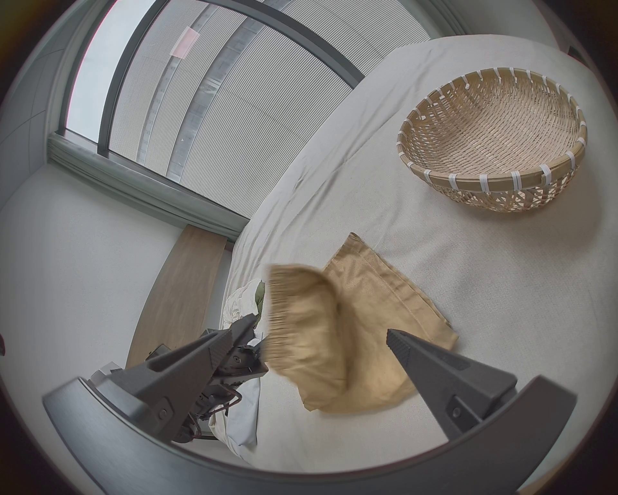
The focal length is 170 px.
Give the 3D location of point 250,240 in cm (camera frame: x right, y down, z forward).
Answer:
(-36.6, -4.5, 102.4)

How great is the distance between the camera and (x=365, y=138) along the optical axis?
0.422 metres

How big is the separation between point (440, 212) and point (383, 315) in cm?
16.4

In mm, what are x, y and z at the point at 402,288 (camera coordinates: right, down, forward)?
(127, 54, 204)

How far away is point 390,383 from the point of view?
0.153 meters

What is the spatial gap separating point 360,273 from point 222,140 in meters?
1.303

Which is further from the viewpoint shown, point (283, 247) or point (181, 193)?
point (181, 193)

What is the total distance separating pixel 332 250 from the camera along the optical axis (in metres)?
0.364

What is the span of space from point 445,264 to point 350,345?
0.566 feet

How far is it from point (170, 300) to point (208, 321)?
0.921ft

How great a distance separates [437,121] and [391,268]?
273 millimetres

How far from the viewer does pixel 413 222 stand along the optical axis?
227 millimetres

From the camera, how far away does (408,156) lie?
20.5 cm

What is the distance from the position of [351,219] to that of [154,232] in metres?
1.575

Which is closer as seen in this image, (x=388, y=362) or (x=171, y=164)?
(x=388, y=362)

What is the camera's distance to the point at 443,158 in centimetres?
20.6

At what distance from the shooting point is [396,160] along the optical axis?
0.988 feet

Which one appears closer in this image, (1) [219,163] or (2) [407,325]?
(2) [407,325]

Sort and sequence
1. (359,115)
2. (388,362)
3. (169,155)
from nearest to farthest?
(388,362) → (359,115) → (169,155)

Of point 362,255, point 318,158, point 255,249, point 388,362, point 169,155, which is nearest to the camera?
point 388,362

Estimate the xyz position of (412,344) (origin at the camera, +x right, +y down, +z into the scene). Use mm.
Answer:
(50, 46, 64)

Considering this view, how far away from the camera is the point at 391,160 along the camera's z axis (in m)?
0.310

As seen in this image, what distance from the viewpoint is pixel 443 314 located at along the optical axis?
152 millimetres
